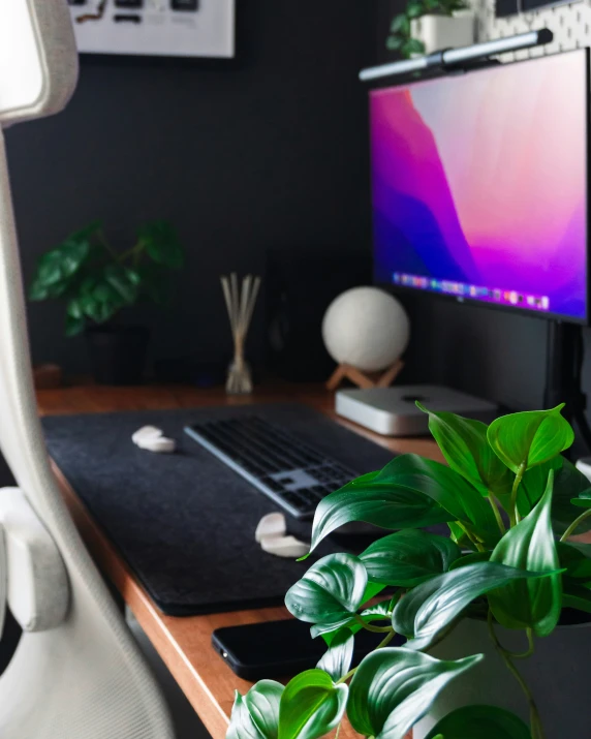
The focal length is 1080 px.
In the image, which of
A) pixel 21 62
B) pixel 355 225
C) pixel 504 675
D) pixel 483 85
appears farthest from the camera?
pixel 355 225

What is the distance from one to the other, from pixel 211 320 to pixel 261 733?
181cm

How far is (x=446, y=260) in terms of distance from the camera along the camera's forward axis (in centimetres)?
171

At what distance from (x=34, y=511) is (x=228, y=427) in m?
0.47

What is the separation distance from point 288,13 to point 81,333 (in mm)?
789

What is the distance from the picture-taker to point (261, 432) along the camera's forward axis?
5.16ft

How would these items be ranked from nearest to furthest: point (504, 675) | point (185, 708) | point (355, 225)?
point (504, 675) < point (185, 708) < point (355, 225)

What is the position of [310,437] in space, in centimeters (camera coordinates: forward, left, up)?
(160, -2, -10)

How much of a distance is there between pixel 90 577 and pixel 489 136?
0.87 meters

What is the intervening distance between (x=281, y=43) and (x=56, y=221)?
60 centimetres

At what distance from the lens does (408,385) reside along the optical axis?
2242 millimetres

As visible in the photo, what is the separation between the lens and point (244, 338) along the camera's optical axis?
7.08 feet

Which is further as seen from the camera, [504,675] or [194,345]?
[194,345]

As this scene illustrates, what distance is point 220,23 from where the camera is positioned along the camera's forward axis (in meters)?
2.17

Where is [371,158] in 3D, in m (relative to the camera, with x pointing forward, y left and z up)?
(1.95, -0.14, 0.38)

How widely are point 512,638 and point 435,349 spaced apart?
5.39 feet

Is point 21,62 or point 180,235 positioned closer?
point 21,62

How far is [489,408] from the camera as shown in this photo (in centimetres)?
170

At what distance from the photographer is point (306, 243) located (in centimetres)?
232

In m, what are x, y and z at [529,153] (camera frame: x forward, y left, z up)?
(1.44, -0.31, 0.29)

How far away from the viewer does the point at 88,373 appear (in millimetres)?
2209

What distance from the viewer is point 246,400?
75.9 inches

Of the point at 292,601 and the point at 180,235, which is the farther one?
the point at 180,235
